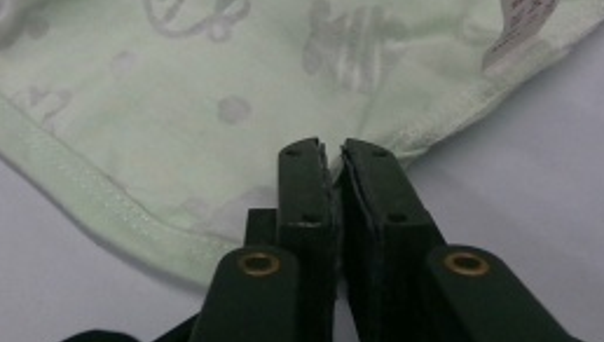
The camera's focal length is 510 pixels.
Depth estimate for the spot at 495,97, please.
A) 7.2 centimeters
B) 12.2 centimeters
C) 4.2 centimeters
B
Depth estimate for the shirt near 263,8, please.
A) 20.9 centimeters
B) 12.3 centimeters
B
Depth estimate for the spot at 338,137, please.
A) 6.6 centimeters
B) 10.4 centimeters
B
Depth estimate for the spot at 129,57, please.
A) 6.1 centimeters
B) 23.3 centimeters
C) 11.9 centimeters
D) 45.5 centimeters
C
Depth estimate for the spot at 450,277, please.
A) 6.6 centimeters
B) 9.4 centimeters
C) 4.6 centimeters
A
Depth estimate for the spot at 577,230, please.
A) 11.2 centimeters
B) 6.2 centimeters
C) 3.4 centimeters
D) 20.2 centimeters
A
